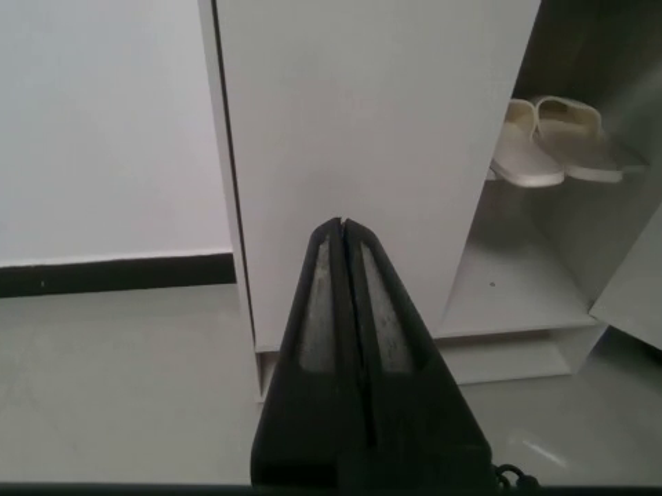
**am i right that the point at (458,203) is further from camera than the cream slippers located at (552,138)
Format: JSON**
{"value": false}

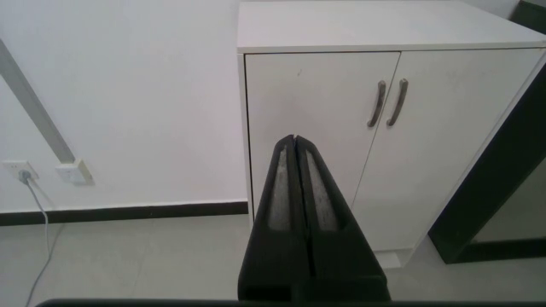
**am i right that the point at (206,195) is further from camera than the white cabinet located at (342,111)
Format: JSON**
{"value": true}

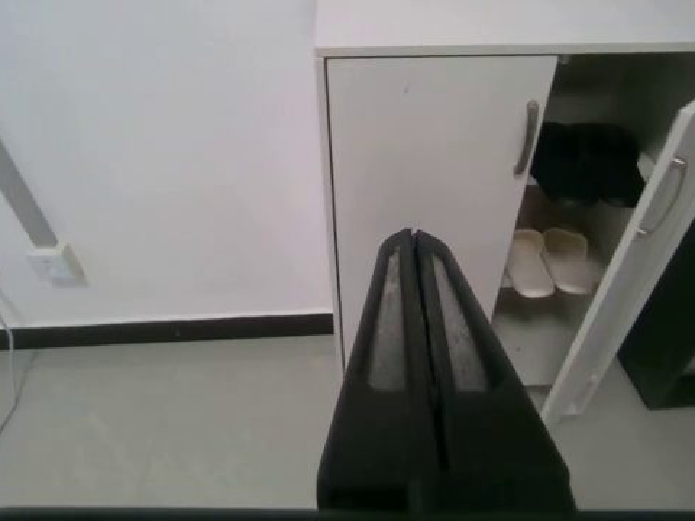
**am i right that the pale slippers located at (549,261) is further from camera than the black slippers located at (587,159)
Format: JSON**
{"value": true}

